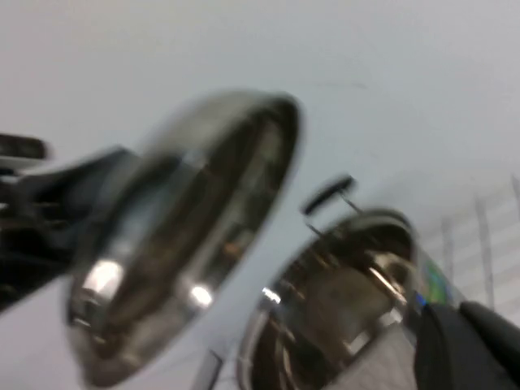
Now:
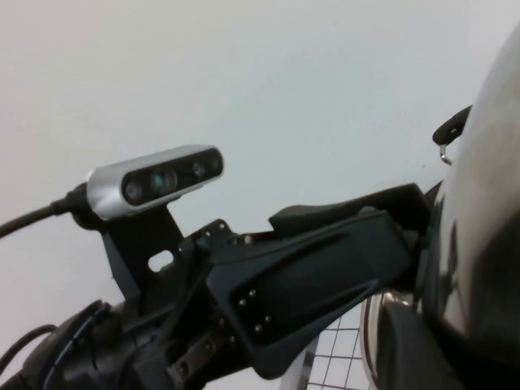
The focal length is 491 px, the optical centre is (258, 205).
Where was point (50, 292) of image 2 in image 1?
out of view
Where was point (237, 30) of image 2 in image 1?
[130, 108]
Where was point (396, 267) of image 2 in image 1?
moved
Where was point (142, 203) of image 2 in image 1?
moved
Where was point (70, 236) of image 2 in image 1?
out of view
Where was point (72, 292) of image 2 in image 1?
out of view
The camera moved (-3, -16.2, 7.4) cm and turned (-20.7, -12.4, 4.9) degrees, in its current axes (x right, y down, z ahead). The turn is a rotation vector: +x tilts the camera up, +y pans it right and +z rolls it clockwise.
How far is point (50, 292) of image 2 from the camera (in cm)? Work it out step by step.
Match in image 1: out of view, so can't triangulate
Depth ~ 73.0 cm
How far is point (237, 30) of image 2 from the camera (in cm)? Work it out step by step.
Match in image 1: (130, 108)
Lens distortion: small
Corrected for the turn = (130, 108) rotated by (20.7, 12.4, -4.9) degrees = (213, -84)
Parallax in y = -84 - 30 = -114 px
Pixels from centre = -84 - 205 = -289 px
Depth = (focal length * move down - pixels from centre * move ahead) / parallax = (491 * (-16.2) - (-289) * 7.4) / (-114) = (-7954.2 - (-2138.6)) / (-114) = -5815.6 / (-114) = 51.0 cm
